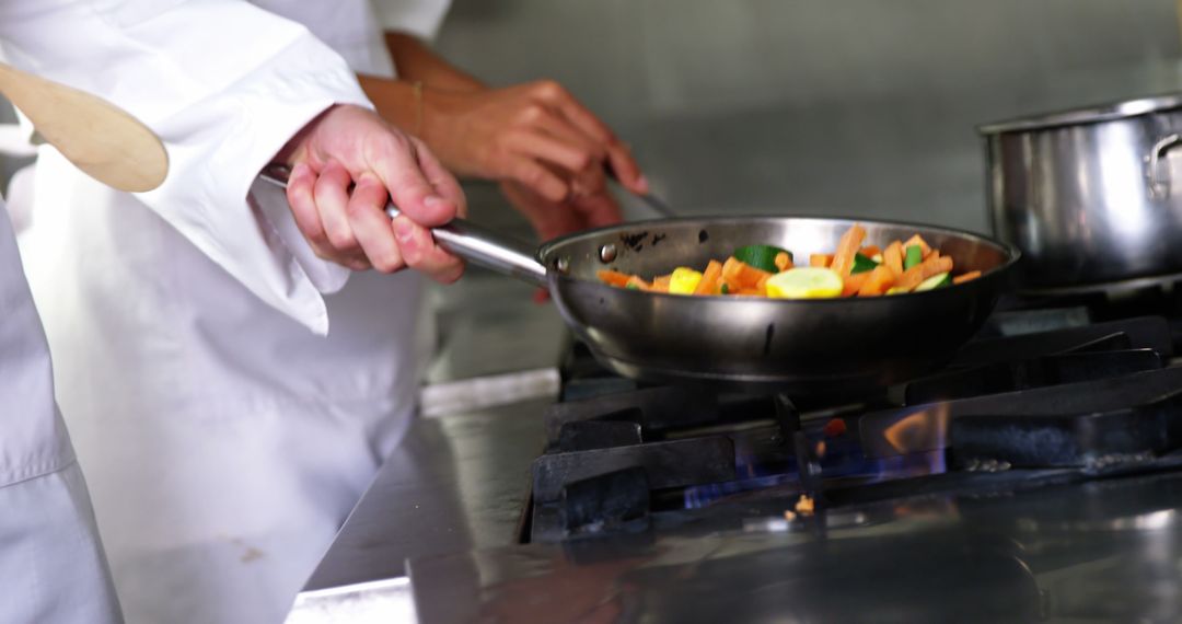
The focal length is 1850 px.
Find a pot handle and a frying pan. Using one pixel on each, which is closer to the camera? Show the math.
Pot handle: at (462, 241), depth ≈ 110.9 cm
Frying pan: at (750, 324), depth ≈ 97.2 cm
Compare the depths: 97.2 < 110.9
Closer to the camera: frying pan
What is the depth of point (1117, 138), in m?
1.244
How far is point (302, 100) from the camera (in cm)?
118.5
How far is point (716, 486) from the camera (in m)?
1.023
